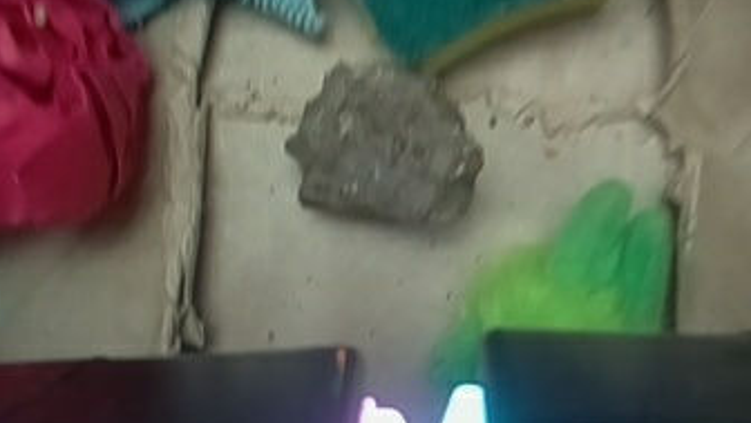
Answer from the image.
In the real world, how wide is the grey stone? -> Roughly 0.038 m
